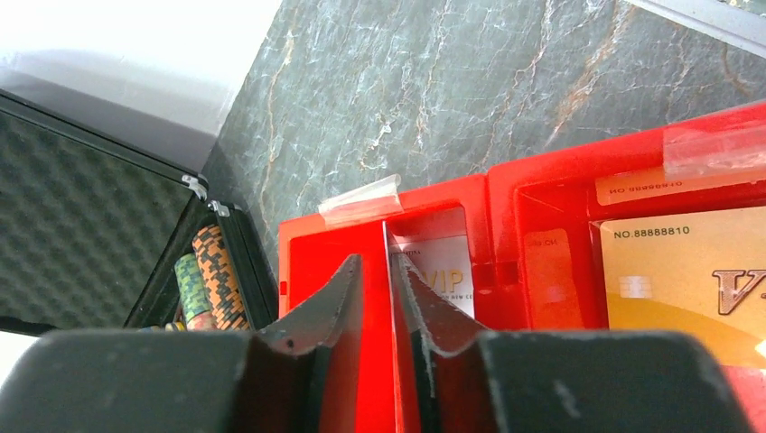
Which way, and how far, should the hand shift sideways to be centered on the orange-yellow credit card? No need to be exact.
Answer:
Right by 0.11 m
